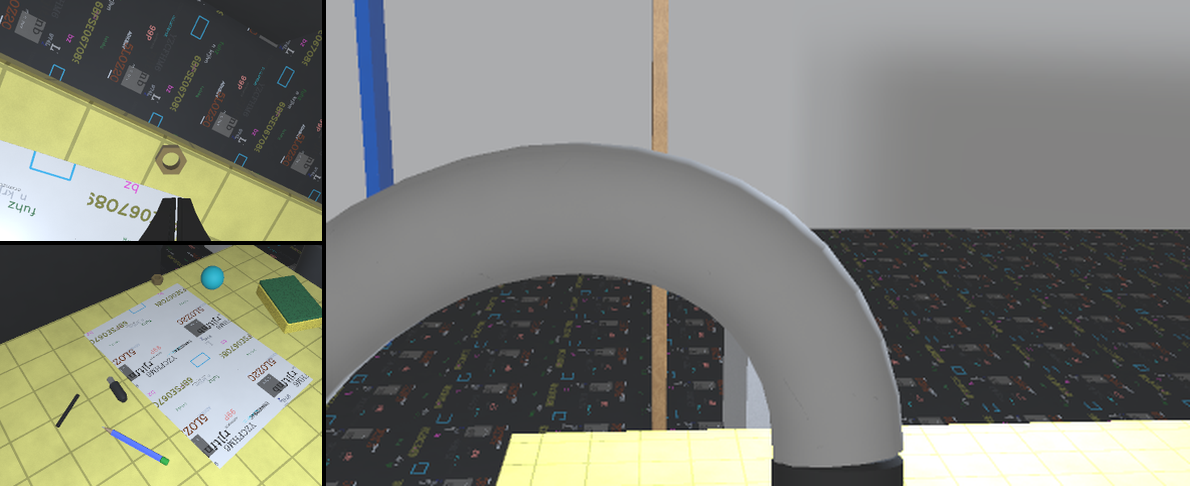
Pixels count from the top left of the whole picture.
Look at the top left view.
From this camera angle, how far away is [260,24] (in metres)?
0.741

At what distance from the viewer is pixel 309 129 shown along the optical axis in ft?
2.793

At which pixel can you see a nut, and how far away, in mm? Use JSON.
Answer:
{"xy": [173, 167], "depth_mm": 186}

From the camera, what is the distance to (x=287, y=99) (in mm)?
836

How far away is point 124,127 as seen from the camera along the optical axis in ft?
0.617

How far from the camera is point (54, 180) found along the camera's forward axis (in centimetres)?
19.0

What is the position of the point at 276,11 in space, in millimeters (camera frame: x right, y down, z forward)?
(270, -255, 626)

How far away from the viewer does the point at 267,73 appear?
0.823 m

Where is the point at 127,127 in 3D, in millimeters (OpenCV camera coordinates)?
(-24, 6, 188)

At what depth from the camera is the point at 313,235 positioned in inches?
8.09

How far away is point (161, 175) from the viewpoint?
19.4 centimetres
